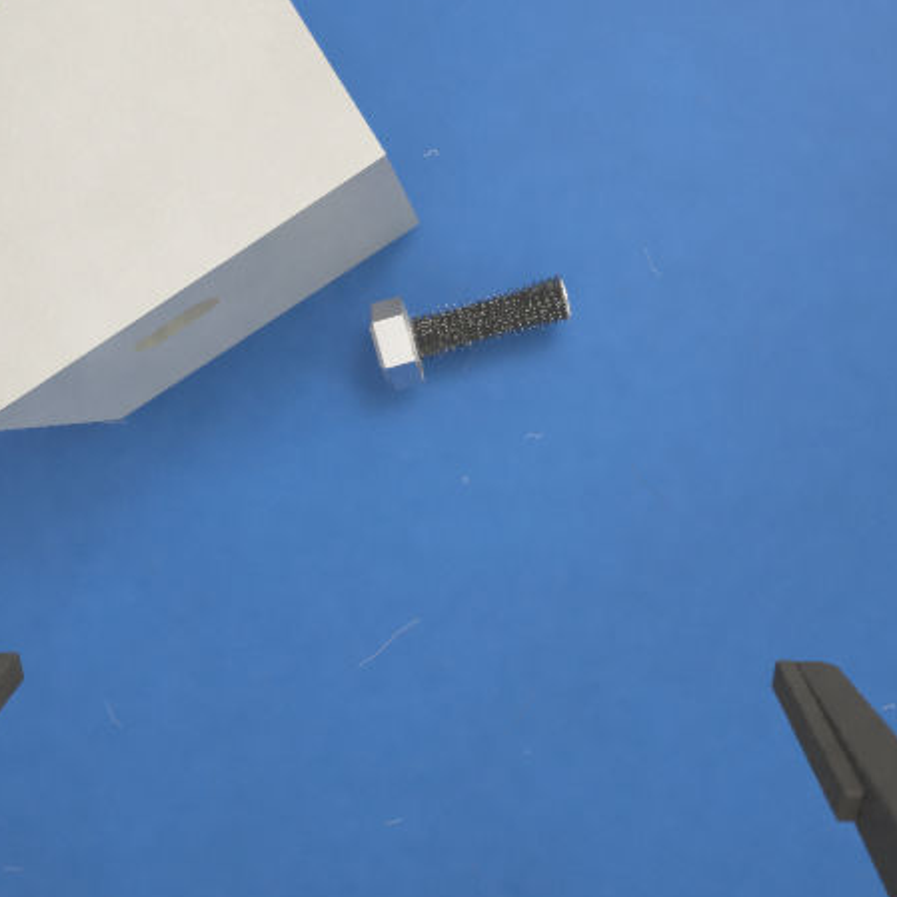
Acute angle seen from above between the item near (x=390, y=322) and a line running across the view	15 degrees
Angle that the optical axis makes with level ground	85 degrees
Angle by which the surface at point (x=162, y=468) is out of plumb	90 degrees
